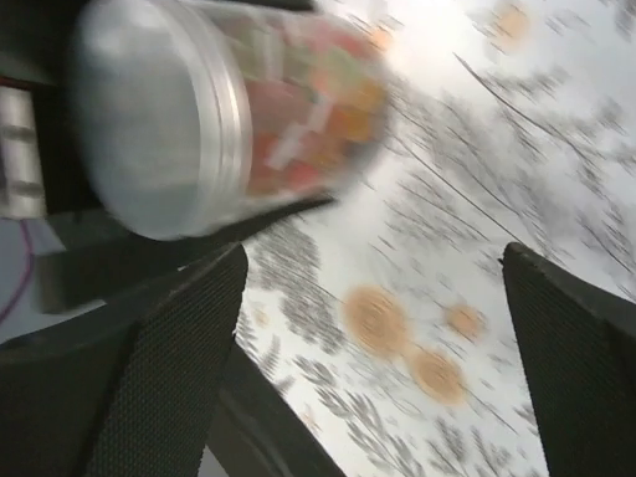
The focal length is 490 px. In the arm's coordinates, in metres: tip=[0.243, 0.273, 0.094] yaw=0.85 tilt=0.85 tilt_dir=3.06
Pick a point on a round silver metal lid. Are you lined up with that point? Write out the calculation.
Round silver metal lid: at (147, 117)
Where the gripper would land if lowered vertically: (475, 202)
Error right in the image ≈ -0.073 m
Error up in the image ≈ 0.039 m
Image right, in the arm's axes = (cos(yaw), sin(yaw)) = (cos(0.85), sin(0.85)) = (0.660, 0.751)
Image up, in the arm's axes = (-sin(yaw), cos(yaw)) = (-0.751, 0.660)
Move = error right · image right + error up · image up = -0.073 · (0.660, 0.751) + 0.039 · (-0.751, 0.660) = (-0.077, -0.029) m
New position = tip + move = (0.243, 0.273) + (-0.077, -0.029) = (0.166, 0.244) m
Distance to move = √((-0.077)² + (-0.029)²) = 0.082 m
Lined up (within 0.02 m)? 0.082 ≥ 0.02, so no
